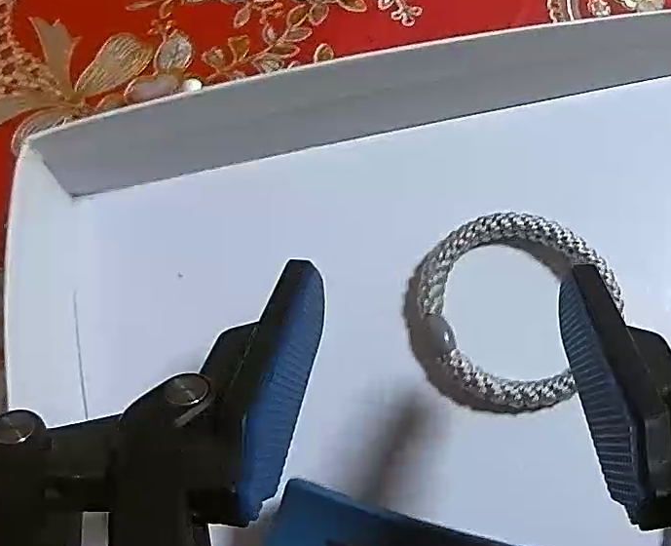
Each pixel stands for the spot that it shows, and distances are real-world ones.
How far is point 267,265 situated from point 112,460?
106 mm

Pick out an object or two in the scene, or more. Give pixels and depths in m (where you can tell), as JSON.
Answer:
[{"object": "shallow white box", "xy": [447, 65], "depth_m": 0.177}, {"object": "silver braided ring", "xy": [505, 314]}]

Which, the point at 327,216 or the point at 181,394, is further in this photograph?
the point at 327,216

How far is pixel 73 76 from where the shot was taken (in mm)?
211

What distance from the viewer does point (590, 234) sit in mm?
180

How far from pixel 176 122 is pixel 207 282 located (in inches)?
1.90

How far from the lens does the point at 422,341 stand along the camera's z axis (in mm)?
170

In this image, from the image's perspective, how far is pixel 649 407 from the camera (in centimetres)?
7.5

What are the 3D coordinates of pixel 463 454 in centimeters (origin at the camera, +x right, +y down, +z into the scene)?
(3.3, 5.1, 15.7)

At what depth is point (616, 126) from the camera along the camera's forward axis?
0.19 m

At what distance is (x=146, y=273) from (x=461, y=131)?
0.11 metres

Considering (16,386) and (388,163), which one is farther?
(388,163)

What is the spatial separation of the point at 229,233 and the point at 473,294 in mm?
76

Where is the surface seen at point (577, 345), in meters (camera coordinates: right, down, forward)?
(0.044, 0.015, 0.104)

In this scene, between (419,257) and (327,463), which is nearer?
(327,463)

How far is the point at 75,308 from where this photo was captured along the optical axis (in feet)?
0.58

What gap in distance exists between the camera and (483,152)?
0.631 feet

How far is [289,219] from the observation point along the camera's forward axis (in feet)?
0.61
